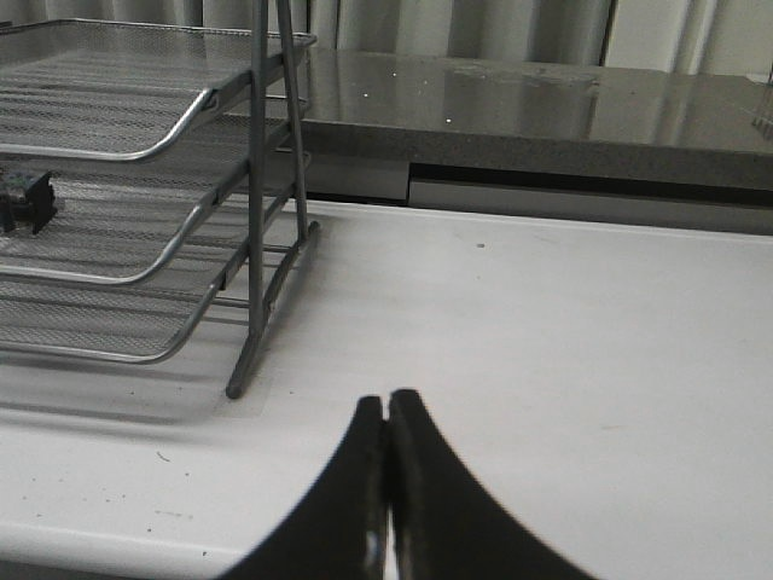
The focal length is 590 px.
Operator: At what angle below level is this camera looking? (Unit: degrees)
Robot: 30
